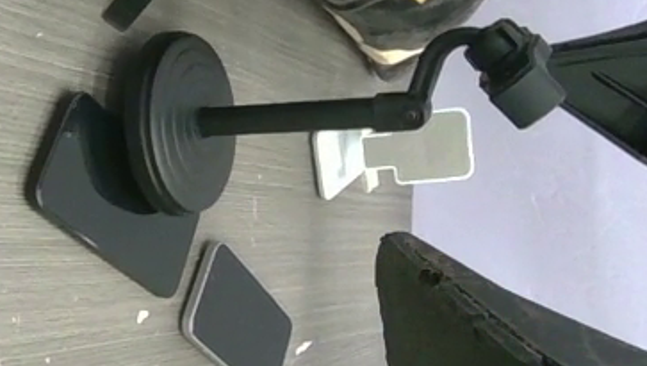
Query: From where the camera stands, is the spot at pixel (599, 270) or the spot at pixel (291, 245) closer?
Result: Looks like the spot at pixel (291, 245).
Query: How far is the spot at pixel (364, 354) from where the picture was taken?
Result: 80.6 centimetres or so.
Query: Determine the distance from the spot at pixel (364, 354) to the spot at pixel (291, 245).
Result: About 20.1 centimetres apart.
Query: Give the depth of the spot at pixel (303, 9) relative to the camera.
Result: I'd say 67.4 centimetres.
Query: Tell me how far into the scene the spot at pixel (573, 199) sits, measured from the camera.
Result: Somewhere near 91.3 centimetres.
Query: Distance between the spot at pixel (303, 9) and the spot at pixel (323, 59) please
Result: Roughly 5.6 centimetres.
